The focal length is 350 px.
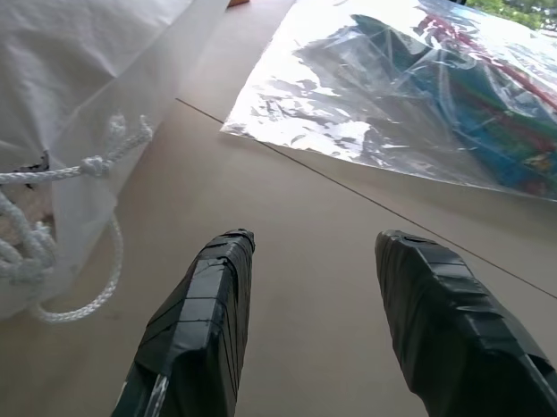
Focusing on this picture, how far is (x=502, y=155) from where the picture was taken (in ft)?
0.75

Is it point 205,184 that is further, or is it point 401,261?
point 205,184

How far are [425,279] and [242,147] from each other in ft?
0.49

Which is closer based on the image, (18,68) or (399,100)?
(18,68)

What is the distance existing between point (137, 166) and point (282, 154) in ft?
0.26

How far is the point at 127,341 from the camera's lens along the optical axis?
11.7 centimetres

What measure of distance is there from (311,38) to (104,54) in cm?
20.8

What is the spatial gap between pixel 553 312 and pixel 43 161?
204mm

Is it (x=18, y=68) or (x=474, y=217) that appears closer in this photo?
(x=18, y=68)

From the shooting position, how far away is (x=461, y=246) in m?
0.18

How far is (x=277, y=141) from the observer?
21.0 cm

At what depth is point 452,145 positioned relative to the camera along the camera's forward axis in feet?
0.76

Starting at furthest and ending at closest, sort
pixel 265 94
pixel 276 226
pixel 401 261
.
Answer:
pixel 265 94 > pixel 276 226 > pixel 401 261

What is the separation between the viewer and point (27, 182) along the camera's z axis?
0.08m

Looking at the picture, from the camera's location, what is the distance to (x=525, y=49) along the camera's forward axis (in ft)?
0.83

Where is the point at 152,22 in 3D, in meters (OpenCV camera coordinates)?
(-0.044, -0.065, 0.121)

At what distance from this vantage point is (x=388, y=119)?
0.780 feet

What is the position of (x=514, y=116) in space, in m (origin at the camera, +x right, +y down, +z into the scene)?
(0.153, -0.060, 0.225)

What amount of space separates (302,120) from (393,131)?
0.06 meters

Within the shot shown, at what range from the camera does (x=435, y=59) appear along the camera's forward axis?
9.76 inches

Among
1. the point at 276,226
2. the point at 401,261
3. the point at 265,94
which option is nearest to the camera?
the point at 401,261

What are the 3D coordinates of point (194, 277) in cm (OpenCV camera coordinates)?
(-1.7, 1.4, 7.1)

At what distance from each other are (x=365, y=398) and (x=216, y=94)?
192 mm
